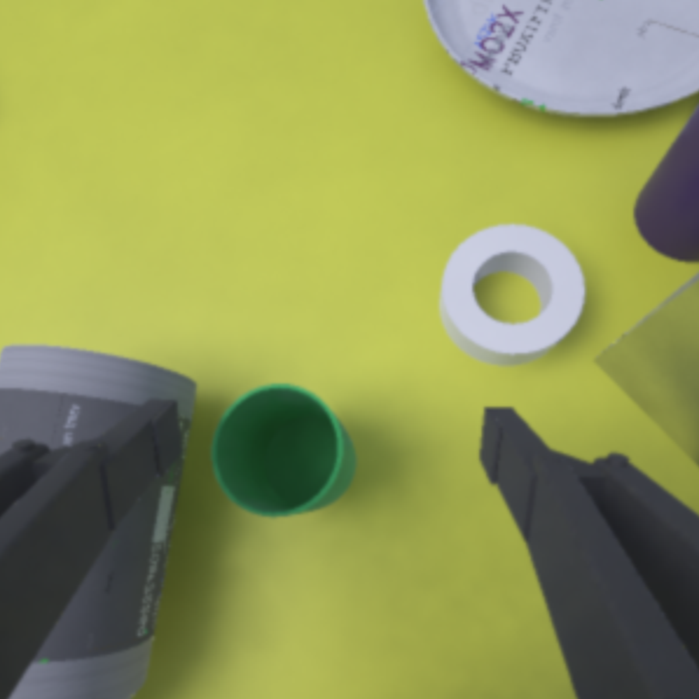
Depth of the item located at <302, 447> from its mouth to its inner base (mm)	55
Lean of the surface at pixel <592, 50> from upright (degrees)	90
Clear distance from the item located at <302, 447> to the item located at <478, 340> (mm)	61
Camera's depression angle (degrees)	72
